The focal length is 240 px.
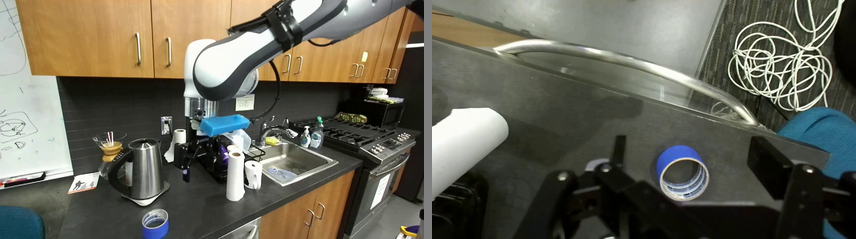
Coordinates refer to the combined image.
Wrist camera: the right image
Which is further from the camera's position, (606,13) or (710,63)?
(710,63)

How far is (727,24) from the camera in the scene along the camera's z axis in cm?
123.9

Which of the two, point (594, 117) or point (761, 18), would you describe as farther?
point (761, 18)

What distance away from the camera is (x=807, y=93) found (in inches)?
52.82

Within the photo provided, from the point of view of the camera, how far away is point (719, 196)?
47.9 cm

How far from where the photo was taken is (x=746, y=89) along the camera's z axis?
4.298 feet

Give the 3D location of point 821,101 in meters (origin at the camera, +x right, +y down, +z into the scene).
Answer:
(0.989, -0.103, 1.355)

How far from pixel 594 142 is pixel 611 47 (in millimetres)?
919

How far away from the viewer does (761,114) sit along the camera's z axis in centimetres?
137.6

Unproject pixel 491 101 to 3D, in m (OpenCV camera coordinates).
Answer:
(-0.250, -0.030, 0.399)

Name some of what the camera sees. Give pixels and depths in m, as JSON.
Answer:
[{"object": "dishwasher handle", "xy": [617, 58], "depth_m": 0.480}]

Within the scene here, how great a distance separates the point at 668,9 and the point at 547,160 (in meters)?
1.04

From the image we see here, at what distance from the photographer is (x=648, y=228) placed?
3.26 inches

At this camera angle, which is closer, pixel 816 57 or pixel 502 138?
pixel 502 138

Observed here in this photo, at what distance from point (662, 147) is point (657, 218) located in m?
0.37

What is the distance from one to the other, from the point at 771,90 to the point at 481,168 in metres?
1.36

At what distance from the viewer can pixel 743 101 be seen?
4.456 feet

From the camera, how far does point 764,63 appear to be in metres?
1.29
